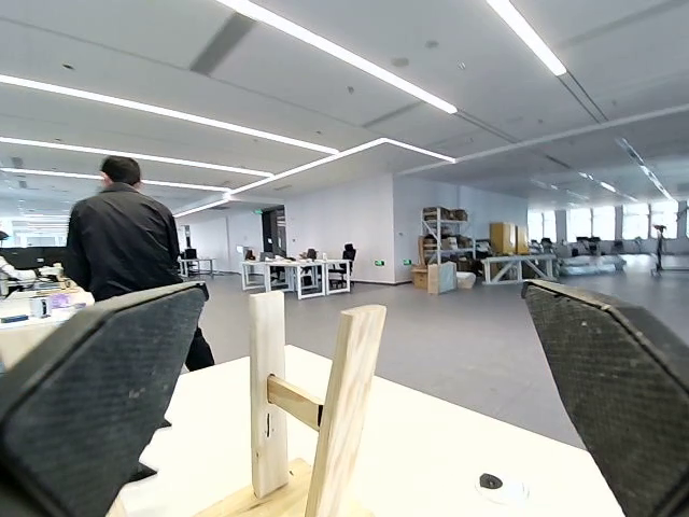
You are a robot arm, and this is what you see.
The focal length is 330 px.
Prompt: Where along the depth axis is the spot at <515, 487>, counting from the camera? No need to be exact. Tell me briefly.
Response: It's about 369 millimetres away.

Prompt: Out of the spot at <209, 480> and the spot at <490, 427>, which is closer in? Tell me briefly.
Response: The spot at <209, 480> sits closer.

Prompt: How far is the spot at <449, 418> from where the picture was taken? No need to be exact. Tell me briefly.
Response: About 521 millimetres.

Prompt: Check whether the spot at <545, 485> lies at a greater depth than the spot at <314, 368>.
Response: Nope.

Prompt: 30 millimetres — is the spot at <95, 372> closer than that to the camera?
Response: Nope.

